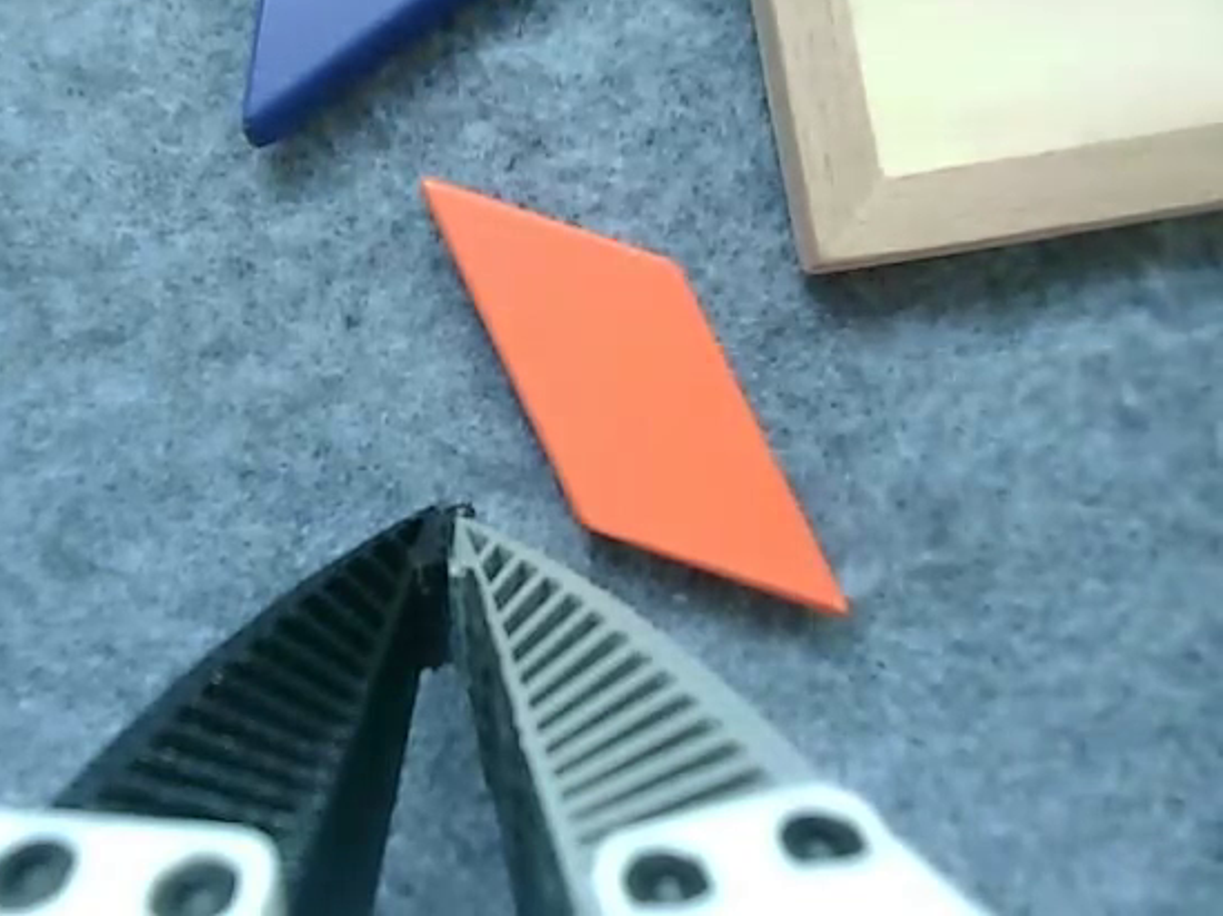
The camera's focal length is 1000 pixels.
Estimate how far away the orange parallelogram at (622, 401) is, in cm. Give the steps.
Actual span ≈ 2.5 cm
Edge pixels: (540, 442), (722, 352)
Apparent span = sqrt((722 - 540)^2 + (442 - 352)^2) = 203 px
Depth = focal length * actual span / apparent span = 1000 * 2.5 / 203 = 12.3 cm
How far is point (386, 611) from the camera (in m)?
0.105
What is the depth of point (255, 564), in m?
0.133
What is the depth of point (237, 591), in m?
0.133
